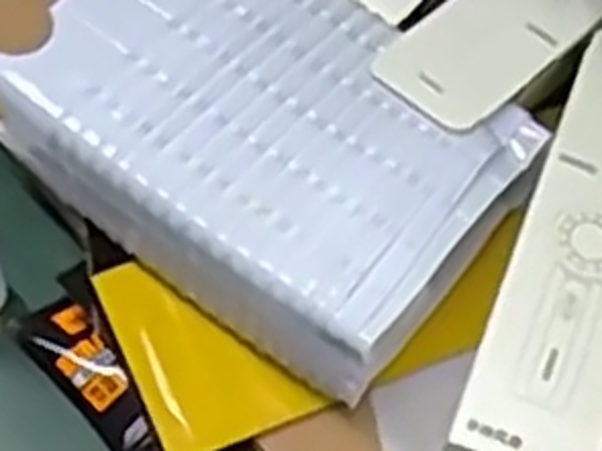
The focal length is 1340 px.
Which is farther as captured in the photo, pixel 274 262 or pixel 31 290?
pixel 31 290

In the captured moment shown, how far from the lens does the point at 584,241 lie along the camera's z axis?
2.070 ft

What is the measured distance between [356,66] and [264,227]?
0.346ft

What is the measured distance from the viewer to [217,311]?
0.637 meters

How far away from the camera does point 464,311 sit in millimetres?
678

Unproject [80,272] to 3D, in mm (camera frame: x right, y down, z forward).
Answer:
(-111, 24, 671)

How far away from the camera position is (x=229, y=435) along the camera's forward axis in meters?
0.641

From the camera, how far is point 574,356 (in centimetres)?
60.7

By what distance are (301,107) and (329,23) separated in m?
0.056

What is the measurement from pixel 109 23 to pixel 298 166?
123mm

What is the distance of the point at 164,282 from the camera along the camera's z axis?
664 mm

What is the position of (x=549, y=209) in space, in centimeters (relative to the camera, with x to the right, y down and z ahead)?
(11.7, -0.8, 63.7)

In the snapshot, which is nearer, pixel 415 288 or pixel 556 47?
pixel 415 288

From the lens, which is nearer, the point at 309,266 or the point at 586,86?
the point at 309,266

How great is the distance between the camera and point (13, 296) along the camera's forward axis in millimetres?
694

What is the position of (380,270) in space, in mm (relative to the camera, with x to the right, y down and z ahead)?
(35, 20, 597)

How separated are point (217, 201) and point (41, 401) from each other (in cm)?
15.0

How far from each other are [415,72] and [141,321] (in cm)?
18.3

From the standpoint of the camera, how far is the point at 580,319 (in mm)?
614

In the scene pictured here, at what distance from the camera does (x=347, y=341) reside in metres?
0.586

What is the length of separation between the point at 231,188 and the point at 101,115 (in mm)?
74
